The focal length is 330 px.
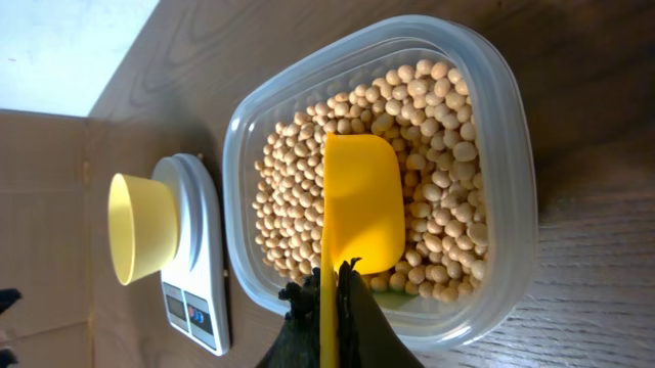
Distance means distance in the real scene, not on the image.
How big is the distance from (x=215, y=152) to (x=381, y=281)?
281mm

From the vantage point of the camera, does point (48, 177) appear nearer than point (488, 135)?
No

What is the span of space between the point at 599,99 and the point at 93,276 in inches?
45.25

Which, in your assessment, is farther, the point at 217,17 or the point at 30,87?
the point at 30,87

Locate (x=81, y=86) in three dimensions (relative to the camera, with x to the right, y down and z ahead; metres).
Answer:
(-0.576, -0.228, 0.781)

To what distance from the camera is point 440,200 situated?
0.13 m

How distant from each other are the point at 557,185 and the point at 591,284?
0.138ft

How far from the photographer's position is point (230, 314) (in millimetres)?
351

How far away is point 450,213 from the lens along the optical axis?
0.407 feet

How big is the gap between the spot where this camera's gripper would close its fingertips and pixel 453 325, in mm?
42

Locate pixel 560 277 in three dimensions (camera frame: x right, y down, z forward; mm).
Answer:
(101, 41, 141)

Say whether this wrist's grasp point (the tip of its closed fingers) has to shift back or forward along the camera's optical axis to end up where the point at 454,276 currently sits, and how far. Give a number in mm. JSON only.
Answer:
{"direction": "forward", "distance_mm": 27}

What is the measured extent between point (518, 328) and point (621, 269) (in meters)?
0.05

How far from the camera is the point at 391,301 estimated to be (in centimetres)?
13.6

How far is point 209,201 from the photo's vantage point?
347 millimetres

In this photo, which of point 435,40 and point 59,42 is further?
point 59,42

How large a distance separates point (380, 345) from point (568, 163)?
0.415ft

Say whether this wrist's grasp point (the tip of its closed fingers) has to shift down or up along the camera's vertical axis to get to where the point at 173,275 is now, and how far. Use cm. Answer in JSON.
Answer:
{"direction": "down", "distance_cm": 8.1}

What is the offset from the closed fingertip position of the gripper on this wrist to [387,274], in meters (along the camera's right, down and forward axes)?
(0.028, 0.006, 0.051)

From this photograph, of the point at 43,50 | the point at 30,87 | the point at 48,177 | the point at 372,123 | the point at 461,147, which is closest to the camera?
the point at 461,147

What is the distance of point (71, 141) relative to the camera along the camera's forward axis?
0.96m

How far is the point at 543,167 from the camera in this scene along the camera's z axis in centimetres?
14.5

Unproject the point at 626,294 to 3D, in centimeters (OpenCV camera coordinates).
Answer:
(11.6, 4.3, 12.6)

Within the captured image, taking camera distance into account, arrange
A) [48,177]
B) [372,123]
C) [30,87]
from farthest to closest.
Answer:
[48,177] > [30,87] > [372,123]

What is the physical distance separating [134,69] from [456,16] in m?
0.61

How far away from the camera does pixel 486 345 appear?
163mm

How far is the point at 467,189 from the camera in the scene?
0.12m
